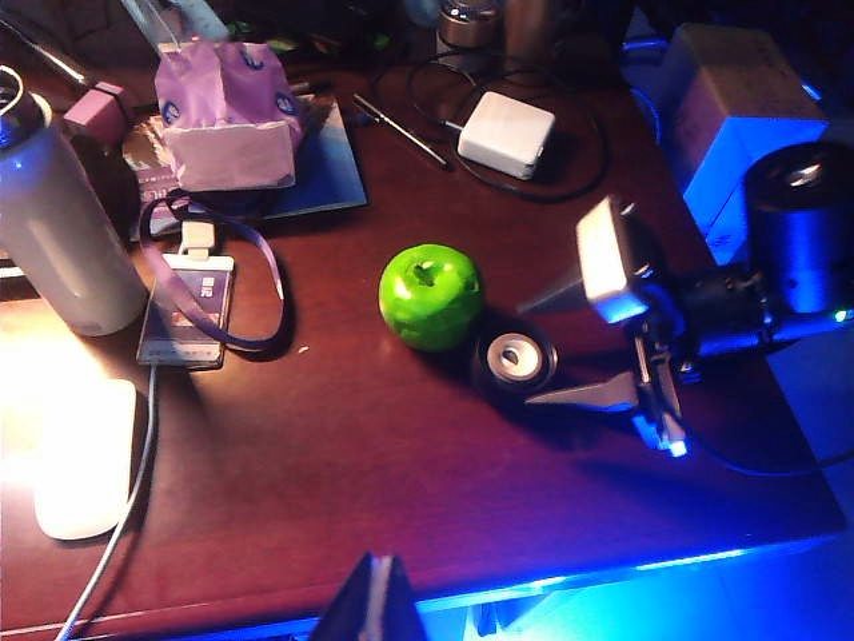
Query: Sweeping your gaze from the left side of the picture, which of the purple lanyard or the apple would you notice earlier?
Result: The purple lanyard
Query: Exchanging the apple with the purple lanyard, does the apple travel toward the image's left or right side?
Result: Left
